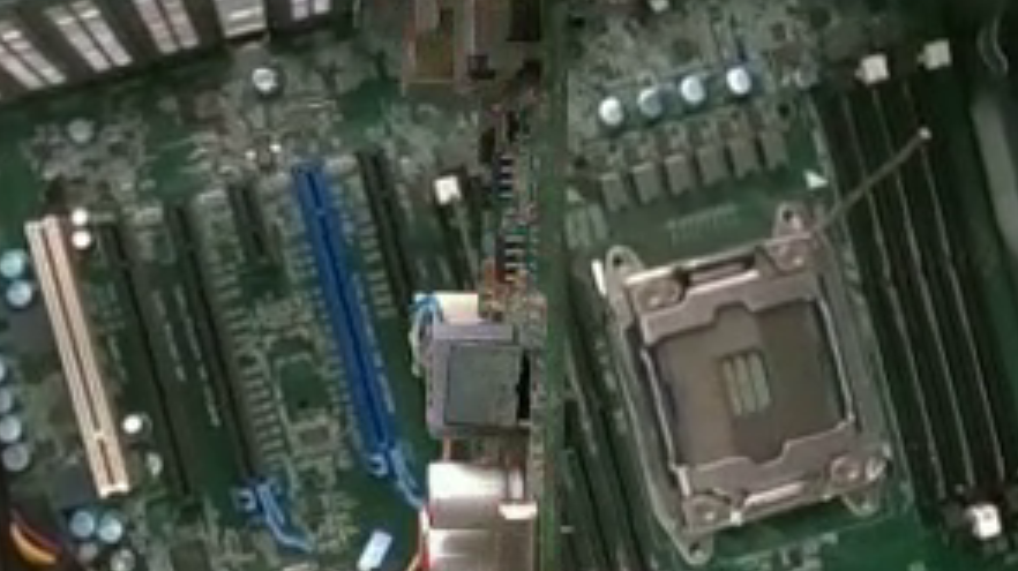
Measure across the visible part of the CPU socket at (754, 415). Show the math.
Actual size ~ 8.4 cm
Edge pixels: (714, 253), (779, 512)
Size in pixels = sqrt((779 - 714)**2 + (512 - 253)**2) = 267 px
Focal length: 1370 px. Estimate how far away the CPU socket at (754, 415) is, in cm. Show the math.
Distance from the camera = focal length * actual size / size in pixels = 1370 * 8.4 / 267 = 43.1 cm
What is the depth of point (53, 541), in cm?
38.7
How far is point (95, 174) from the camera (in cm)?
42.0
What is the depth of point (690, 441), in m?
0.426
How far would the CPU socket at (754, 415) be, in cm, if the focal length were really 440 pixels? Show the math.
Distance from the camera = focal length * actual size / size in pixels = 440 * 8.4 / 267 = 13.8 cm
